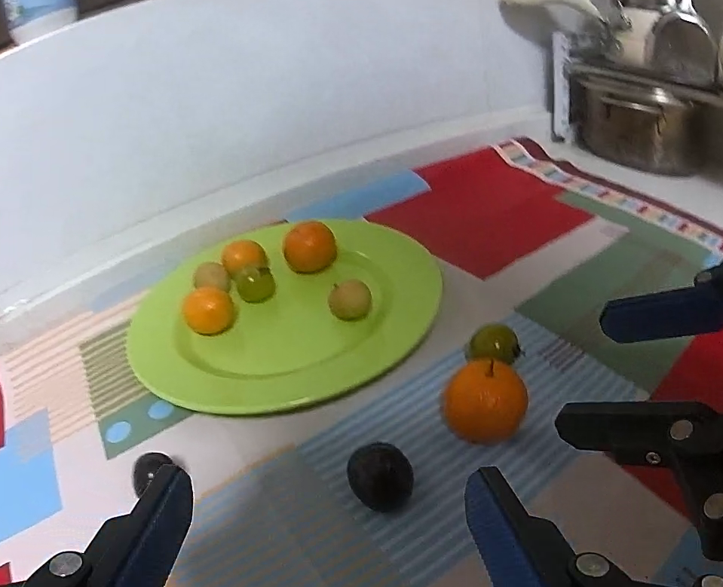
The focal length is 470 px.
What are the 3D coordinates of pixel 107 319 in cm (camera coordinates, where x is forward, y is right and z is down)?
(33.0, -20.2, 1.6)

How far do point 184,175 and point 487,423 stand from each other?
0.314m

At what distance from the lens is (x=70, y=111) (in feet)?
0.938

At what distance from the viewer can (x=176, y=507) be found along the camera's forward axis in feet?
0.307

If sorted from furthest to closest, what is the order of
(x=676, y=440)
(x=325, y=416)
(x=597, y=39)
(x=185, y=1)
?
(x=597, y=39) → (x=185, y=1) → (x=325, y=416) → (x=676, y=440)

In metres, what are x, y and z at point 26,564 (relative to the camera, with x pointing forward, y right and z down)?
(0.162, -0.174, 0.136)

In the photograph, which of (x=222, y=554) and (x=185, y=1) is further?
(x=185, y=1)

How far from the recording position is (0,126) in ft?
0.834

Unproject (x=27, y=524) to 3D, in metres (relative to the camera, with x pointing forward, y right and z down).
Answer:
(0.183, -0.185, 0.123)

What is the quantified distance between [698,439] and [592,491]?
10.7 cm

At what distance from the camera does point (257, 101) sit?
0.379 meters

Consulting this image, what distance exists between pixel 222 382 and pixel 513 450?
16.1 cm

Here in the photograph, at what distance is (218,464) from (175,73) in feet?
0.987

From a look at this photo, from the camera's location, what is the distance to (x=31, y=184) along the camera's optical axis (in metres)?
0.288

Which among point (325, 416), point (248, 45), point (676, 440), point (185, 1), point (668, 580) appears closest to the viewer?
point (676, 440)

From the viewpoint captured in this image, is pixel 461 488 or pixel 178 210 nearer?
pixel 461 488

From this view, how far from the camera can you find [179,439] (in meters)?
0.231

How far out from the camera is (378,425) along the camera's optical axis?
8.97 inches

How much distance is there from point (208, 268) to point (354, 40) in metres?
0.265

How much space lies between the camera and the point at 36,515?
0.188m

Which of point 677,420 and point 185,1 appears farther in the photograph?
point 185,1

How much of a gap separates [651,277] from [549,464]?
20.5 cm

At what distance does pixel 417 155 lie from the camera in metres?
0.487
